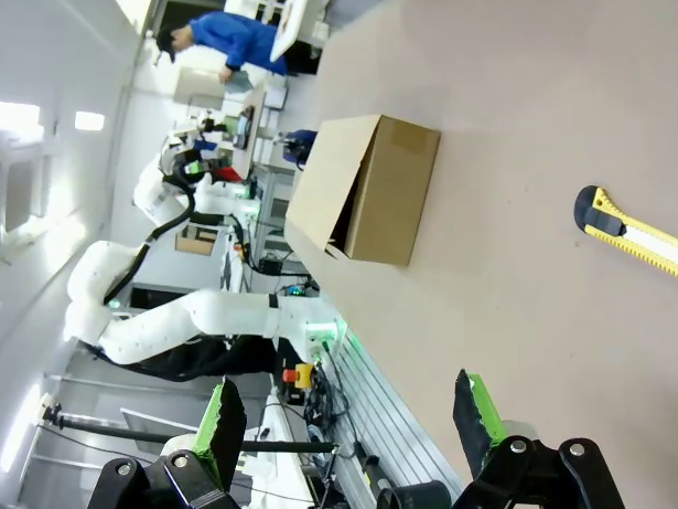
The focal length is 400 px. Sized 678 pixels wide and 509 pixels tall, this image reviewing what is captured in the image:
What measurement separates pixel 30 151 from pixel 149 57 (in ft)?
10.848

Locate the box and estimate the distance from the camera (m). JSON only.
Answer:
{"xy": [363, 192], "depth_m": 0.497}

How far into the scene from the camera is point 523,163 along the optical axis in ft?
1.170

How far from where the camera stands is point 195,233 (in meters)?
3.293

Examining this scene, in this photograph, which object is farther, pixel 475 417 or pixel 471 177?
pixel 471 177

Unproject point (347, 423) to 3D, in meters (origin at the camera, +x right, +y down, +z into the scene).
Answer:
(0.022, 0.424, 0.950)

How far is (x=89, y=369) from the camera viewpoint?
3.544 metres

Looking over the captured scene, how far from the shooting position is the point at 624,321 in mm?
237

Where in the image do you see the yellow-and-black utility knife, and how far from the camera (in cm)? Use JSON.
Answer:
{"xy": [638, 240], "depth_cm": 22.9}

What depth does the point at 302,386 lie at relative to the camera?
1.147 metres

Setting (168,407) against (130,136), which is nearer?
(168,407)

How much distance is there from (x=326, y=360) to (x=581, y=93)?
0.892 m

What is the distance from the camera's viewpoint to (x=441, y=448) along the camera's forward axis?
1.339ft

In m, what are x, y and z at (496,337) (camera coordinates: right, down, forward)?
(0.153, 0.080, 0.364)

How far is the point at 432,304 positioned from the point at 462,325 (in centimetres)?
6.3

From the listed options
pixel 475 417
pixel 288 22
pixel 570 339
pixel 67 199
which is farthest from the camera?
pixel 67 199

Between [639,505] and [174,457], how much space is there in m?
0.297

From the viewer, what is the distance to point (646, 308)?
0.220 m

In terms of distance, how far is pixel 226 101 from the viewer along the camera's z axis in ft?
17.699
